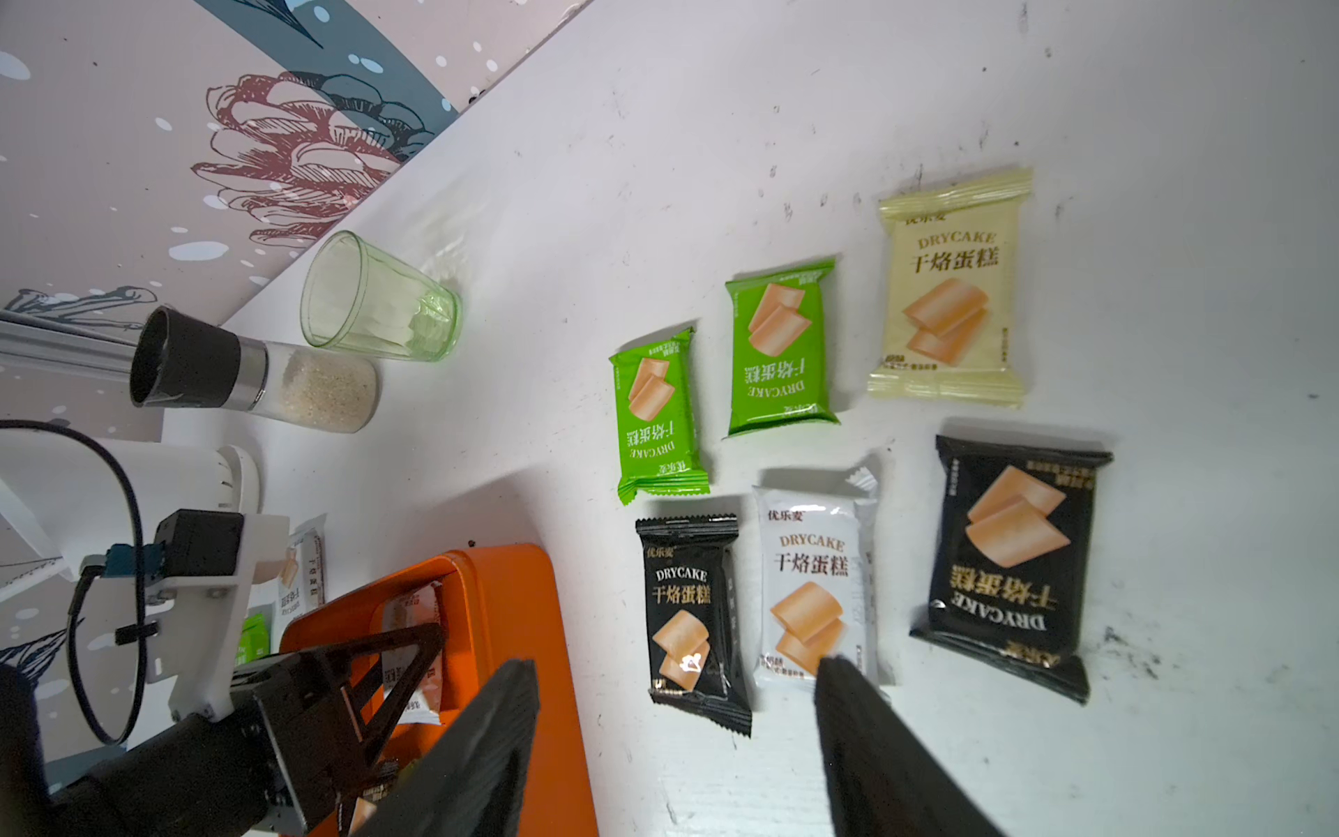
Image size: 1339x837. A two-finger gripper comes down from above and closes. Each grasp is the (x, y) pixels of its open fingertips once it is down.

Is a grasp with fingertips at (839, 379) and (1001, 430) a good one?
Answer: No

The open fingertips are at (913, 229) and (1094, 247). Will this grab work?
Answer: No

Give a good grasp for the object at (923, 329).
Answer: [[863, 301], [1045, 289]]

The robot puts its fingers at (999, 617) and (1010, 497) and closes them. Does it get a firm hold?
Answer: No

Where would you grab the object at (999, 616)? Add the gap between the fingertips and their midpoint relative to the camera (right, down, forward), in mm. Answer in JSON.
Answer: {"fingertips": [[905, 531], [1120, 578]], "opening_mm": 66, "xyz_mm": [126, 49, 177]}

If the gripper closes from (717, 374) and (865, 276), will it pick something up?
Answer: Yes

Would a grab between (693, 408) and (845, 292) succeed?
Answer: No

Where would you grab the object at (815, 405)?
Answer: [[720, 359], [852, 336]]

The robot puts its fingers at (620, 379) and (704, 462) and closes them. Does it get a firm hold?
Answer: No

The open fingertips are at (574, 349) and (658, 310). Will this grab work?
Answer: No

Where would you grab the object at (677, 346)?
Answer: [[611, 431], [714, 405]]

